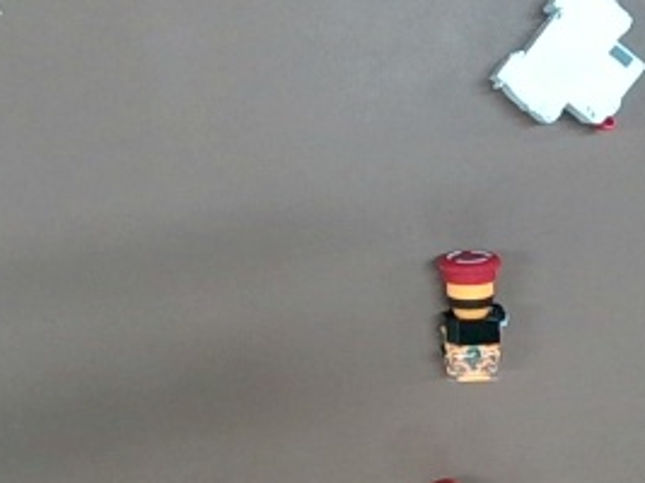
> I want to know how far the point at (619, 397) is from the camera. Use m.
0.596 m
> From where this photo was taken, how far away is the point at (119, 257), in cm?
59.7 cm
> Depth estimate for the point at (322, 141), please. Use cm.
58.1 cm
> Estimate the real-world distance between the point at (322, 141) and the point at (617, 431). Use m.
0.267 m
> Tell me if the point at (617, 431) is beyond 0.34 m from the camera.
Yes
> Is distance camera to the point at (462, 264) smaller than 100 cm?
Yes
